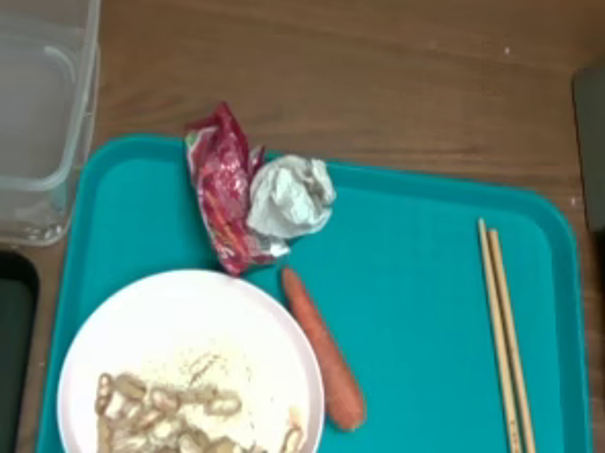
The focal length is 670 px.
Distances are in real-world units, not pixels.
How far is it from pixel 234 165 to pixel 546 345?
0.294 meters

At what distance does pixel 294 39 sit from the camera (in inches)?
24.00

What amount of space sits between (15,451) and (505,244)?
42.1 centimetres

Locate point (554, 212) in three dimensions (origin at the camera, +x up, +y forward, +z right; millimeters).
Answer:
(11, 591, 213)

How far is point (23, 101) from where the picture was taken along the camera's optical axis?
52.2 centimetres

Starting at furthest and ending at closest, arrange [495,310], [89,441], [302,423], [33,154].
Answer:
[495,310]
[33,154]
[302,423]
[89,441]

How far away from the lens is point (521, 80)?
65.4 centimetres

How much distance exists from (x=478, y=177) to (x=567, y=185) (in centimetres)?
8.5

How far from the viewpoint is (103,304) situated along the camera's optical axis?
1.500ft

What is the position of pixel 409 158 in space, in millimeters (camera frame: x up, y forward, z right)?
(58, 594, 90)

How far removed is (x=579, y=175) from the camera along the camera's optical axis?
0.631 meters

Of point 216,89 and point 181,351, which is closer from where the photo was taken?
point 181,351

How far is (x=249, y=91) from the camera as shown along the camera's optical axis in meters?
0.580

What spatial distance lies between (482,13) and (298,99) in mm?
216

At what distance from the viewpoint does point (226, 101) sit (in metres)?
0.571

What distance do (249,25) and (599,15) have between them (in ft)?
1.179

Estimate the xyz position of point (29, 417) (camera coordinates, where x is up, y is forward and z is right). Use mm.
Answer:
(-133, 441, -190)

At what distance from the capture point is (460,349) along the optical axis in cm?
53.8

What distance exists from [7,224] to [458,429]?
14.64 inches

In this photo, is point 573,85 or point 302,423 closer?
point 302,423

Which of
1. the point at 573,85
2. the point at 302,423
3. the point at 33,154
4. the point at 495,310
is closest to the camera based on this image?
the point at 302,423

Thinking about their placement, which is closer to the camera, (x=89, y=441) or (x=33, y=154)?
(x=89, y=441)

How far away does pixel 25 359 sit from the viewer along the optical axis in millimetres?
454
